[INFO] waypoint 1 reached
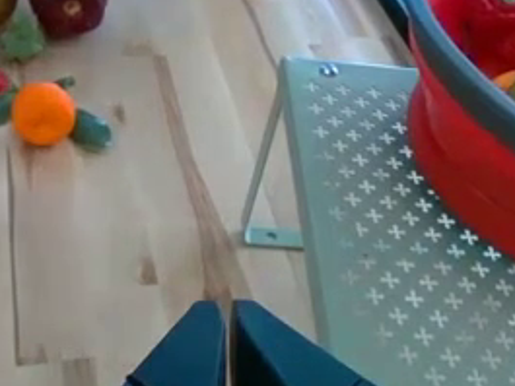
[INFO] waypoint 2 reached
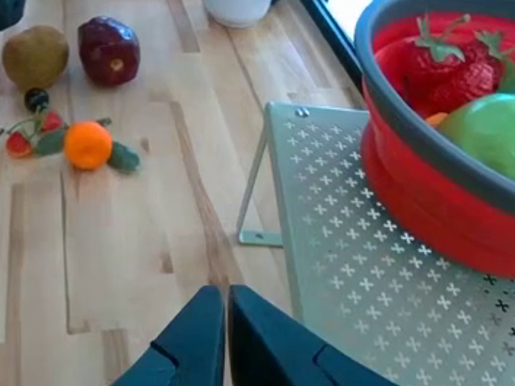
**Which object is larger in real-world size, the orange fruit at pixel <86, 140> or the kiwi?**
kiwi

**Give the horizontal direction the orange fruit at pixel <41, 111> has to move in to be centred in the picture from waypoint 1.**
right

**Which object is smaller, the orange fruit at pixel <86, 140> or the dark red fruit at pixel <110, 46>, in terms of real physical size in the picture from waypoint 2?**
orange fruit

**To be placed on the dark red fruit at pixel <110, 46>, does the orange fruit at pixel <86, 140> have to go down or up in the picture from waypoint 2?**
up

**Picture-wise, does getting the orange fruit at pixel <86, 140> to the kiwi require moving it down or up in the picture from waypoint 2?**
up

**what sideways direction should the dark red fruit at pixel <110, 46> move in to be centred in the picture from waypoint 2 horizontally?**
right

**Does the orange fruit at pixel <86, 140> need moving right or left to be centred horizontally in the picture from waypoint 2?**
right

